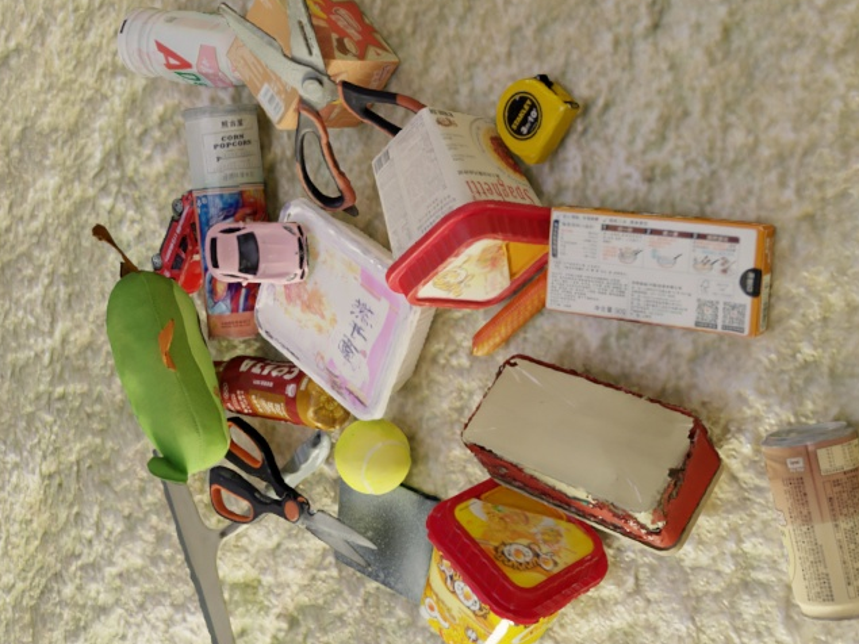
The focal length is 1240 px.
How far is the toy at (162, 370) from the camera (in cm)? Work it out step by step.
Opposite edges: (102, 226), (184, 482)
True size across the line of sight ≈ 25.0 cm
Size in the image = √((184 − 102)² + (482 − 226)²) = 269 px
Distance from the camera = focal length × true size / size in the image = 1240 × 25.0 / 269 = 115.2 cm
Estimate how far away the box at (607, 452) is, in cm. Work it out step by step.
Opposite edges: (479, 401), (708, 492)
True size across the line of sight ≈ 17.3 cm
Size in the image = √((708 − 479)² + (492 − 401)²) = 246 px
Distance from the camera = focal length × true size / size in the image = 1240 × 17.3 / 246 = 87.2 cm
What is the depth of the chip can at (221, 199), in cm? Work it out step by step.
Opposite edges: (220, 105), (243, 339)
True size across the line of sight ≈ 21.9 cm
Size in the image = √((243 − 220)² + (339 − 105)²) = 235 px
Distance from the camera = focal length × true size / size in the image = 1240 × 21.9 / 235 = 115.6 cm
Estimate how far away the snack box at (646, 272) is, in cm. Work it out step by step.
Opposite edges: (547, 262), (770, 281)
True size across the line of sight ≈ 15.3 cm
Size in the image = √((770 − 547)² + (281 − 262)²) = 224 px
Distance from the camera = focal length × true size / size in the image = 1240 × 15.3 / 224 = 84.7 cm
